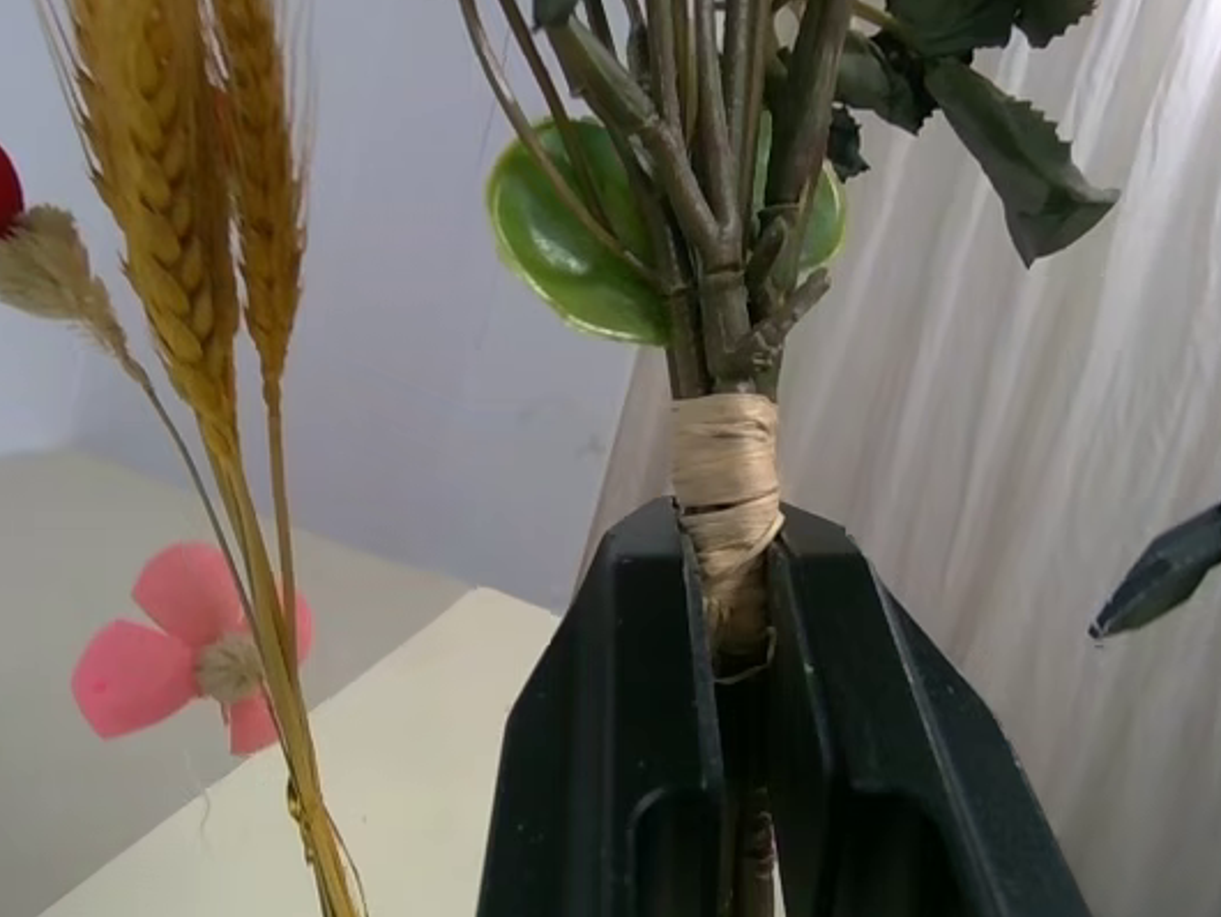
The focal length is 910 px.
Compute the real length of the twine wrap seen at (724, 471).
Roughly 2.5 centimeters.

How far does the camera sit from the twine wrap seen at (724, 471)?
Roughly 9.0 centimeters.

